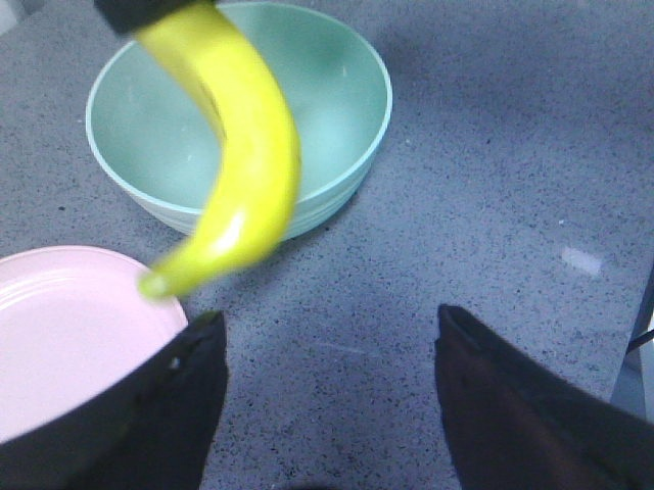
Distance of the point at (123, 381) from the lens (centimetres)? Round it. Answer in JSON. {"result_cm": 8}
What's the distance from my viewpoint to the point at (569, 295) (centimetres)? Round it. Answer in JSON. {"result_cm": 36}
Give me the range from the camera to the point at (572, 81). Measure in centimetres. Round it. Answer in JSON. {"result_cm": 48}
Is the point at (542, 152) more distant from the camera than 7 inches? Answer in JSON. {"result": true}
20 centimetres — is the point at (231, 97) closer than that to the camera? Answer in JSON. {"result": true}
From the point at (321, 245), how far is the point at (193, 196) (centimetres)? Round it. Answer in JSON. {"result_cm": 10}
